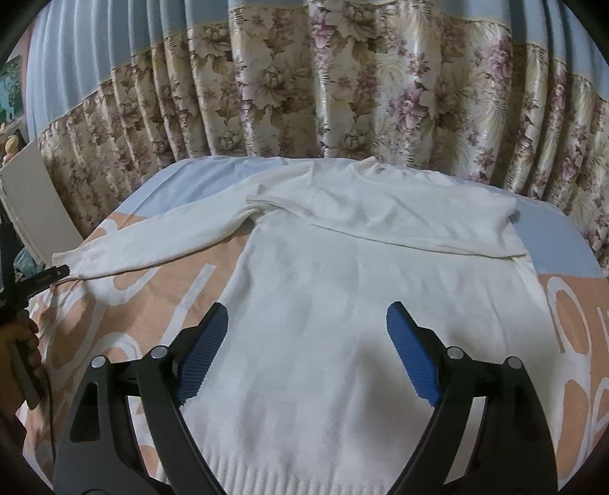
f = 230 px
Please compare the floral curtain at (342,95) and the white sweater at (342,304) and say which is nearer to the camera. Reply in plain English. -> Of the two, the floral curtain at (342,95) and the white sweater at (342,304), the one nearest the camera is the white sweater.
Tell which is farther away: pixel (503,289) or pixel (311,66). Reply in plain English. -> Of pixel (503,289) and pixel (311,66), the camera is farther from pixel (311,66).
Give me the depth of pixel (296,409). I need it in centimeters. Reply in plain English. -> The photo places pixel (296,409) at a depth of 13.8 centimeters.
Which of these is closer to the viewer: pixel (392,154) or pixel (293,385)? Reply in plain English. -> Checking pixel (392,154) against pixel (293,385), the one with less depth is pixel (293,385).
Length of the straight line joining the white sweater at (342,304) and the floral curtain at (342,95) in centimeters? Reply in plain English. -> The distance from the white sweater at (342,304) to the floral curtain at (342,95) is 54.0 centimeters.
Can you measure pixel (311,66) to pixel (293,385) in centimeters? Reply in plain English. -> Pixel (311,66) and pixel (293,385) sit about 70.1 centimeters from each other.
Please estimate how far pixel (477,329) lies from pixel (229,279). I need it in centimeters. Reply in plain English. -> As the crow flies, pixel (477,329) to pixel (229,279) is 25.4 centimeters.
